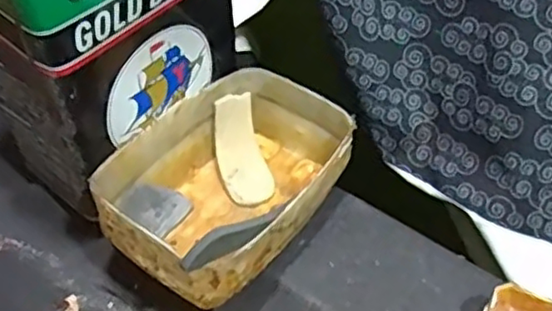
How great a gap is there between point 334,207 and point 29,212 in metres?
0.253

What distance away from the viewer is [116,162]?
1.543 ft

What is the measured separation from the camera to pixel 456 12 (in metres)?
0.553

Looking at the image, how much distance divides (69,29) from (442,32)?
317mm

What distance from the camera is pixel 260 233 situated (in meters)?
0.425

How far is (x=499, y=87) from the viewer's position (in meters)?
0.539

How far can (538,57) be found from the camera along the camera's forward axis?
518 mm

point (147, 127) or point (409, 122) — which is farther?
point (409, 122)

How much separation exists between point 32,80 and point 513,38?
0.360 meters

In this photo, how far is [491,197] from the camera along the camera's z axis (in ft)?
1.811

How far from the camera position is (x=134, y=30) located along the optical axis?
43.6 centimetres

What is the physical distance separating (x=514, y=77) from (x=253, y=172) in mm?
223

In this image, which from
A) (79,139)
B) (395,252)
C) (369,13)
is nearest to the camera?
(79,139)

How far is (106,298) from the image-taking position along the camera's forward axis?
1.696 feet

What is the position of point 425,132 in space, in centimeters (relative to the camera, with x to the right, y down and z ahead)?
(13.4, -2.1, 59.7)

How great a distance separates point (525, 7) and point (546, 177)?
5.44 inches

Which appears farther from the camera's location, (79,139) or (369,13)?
(369,13)

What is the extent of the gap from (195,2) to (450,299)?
0.922ft

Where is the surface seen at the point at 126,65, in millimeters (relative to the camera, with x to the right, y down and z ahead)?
(-99, -60, 448)

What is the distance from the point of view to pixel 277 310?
479 mm

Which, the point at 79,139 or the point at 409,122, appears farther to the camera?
the point at 409,122

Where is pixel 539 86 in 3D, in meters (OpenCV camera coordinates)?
(0.209, -0.055, 0.521)

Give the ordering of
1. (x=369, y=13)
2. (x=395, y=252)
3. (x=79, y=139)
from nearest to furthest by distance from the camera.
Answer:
(x=79, y=139), (x=395, y=252), (x=369, y=13)
